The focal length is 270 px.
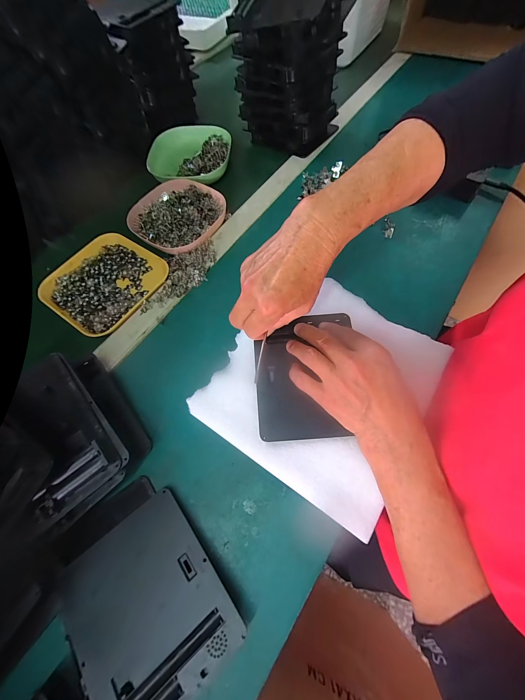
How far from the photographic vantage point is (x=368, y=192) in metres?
0.22

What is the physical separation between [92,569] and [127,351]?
21.8 centimetres

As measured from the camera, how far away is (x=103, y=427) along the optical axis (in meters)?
0.24

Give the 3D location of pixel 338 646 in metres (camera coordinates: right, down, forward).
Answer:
(0.118, 0.461, 0.413)

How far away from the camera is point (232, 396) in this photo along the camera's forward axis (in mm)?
294

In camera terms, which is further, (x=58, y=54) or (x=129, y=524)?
(x=58, y=54)

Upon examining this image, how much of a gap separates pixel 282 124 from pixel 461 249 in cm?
35.1

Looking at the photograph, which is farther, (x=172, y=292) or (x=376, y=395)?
(x=172, y=292)

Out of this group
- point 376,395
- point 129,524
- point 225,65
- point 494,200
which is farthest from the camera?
point 225,65

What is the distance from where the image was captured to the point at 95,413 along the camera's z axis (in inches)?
9.80

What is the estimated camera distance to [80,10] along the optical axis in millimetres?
339

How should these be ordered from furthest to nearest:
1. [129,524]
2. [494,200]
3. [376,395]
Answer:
1. [494,200]
2. [129,524]
3. [376,395]

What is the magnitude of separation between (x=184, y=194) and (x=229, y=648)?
0.54m

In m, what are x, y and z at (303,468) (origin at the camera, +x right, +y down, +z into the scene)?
(0.040, 0.115, 0.258)

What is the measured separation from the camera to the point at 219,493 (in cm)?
26.4

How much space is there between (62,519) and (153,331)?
0.677 ft

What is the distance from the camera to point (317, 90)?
43.8 cm

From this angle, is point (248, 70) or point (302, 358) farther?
point (248, 70)

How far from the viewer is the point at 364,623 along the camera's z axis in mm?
496

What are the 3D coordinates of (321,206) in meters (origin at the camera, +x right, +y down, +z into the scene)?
(0.050, -0.122, 0.226)

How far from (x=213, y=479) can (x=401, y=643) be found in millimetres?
544

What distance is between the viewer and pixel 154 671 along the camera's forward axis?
0.657 ft

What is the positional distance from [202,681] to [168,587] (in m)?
0.06
